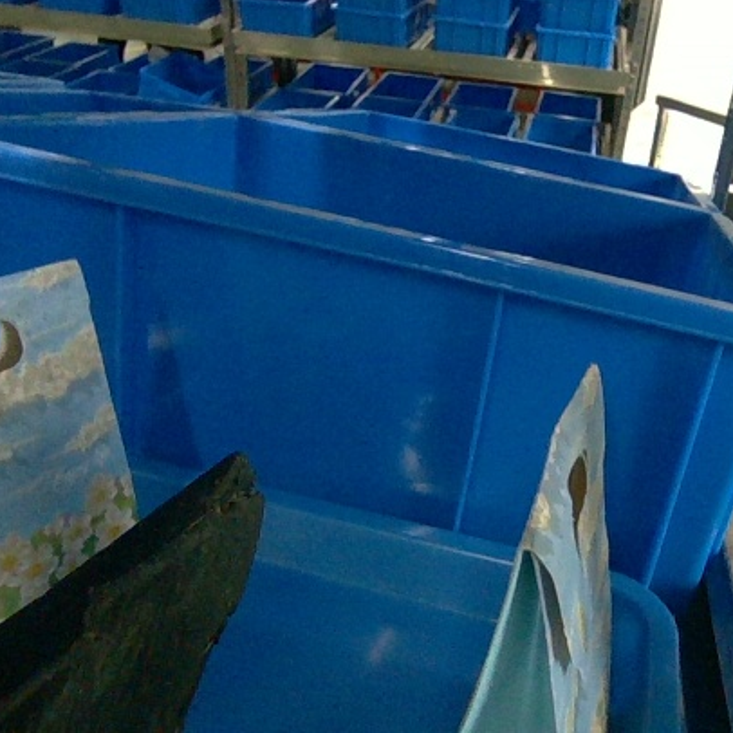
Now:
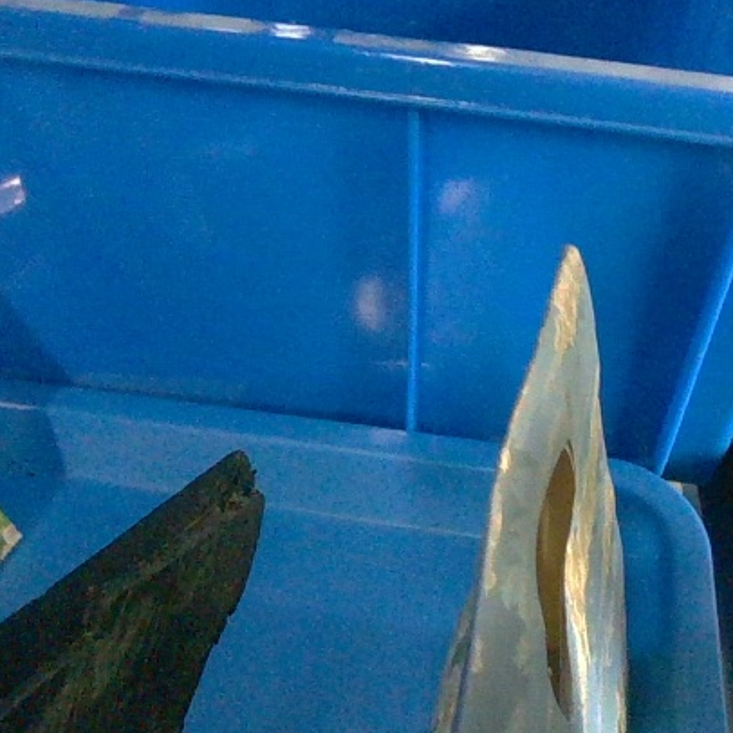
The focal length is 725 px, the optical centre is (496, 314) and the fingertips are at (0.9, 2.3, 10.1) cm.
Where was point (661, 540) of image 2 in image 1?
[641, 632]
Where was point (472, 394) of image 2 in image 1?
[508, 514]
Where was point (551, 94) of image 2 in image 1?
[586, 292]
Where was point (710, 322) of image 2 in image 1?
[684, 460]
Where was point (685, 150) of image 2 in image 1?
[668, 337]
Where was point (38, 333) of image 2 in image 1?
[193, 428]
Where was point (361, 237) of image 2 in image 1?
[446, 381]
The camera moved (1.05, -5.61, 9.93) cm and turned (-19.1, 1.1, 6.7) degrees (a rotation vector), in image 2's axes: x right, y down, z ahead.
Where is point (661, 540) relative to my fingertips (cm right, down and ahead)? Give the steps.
Match in image 1: (641, 632)
Lens distortion: small
Corrected for the turn = (641, 632) rotated by (19.1, -1.1, -6.7) degrees = (635, 356)
Parallax in y = 356 - 540 = -184 px
Pixels from centre = 356 - 314 = 42 px
Depth = (focal length × move down - pixels from centre × move ahead) / parallax = (725 × (-5.61) - 42 × 9.93) / (-184) = (-4067.25 - 417.06) / (-184) = -4484.31 / (-184) = 24.4 cm
Right of the camera = (x - centre x) × depth / focal length = (661 - 496) × 24.4 / 725 = 5.6 cm
Down from the camera = (y - centre y) × depth / focal length = (540 - 314) × 24.4 / 725 = 7.6 cm
From the fingertips = (right, down, depth) - fingertips = (5.6, 7.6, 24.4) - (0.9, 2.3, 10.1) = (4.7, 5.3, 14.3) cm
Between the fingers? no
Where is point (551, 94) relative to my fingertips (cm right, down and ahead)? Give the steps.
Match in image 1: (586, 292)
Lens distortion: small
Corrected for the turn = (586, 292) rotated by (19.1, -1.1, -6.7) degrees = (559, 28)
Parallax in y = 28 - 94 = -66 px
Pixels from centre = 28 - 314 = -286 px
Depth = (focal length × move down - pixels from centre × move ahead) / parallax = (725 × (-5.61) - (-286) × 9.93) / (-66) = (-4067.25 - (-2839.98)) / (-66) = -1227.27 / (-66) = 18.6 cm
Right of the camera = (x - centre x) × depth / focal length = (551 - 496) × 18.6 / 725 = 1.4 cm
Down from the camera = (y - centre y) × depth / focal length = (94 - 314) × 18.6 / 725 = -5.6 cm
From the fingertips = (right, down, depth) - fingertips = (1.4, -5.6, 18.6) - (0.9, 2.3, 10.1) = (0.5, -7.9, 8.5) cm
Between the fingers? no
